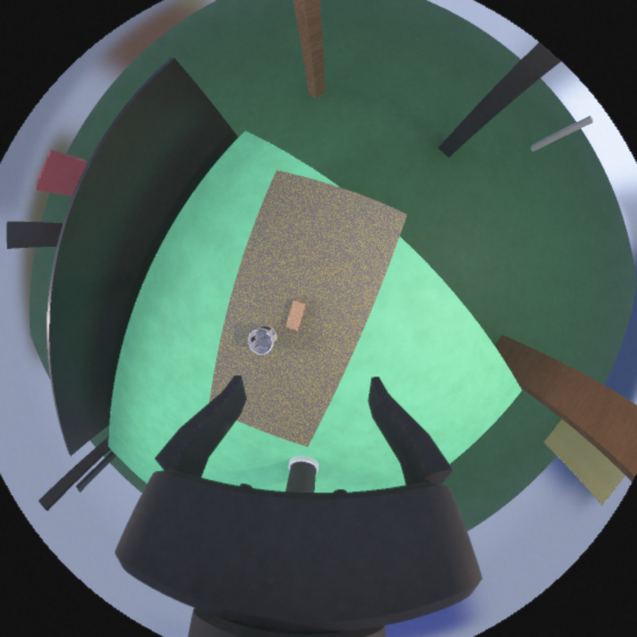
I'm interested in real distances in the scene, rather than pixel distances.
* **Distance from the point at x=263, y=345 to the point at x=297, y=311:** 114 mm
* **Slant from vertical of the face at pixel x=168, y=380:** 90 degrees
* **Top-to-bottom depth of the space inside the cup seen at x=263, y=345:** 39 mm
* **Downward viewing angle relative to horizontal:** 78 degrees
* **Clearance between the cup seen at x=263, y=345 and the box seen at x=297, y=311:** 29 mm
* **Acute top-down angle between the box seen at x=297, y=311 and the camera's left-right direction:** 73 degrees
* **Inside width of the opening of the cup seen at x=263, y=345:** 51 mm
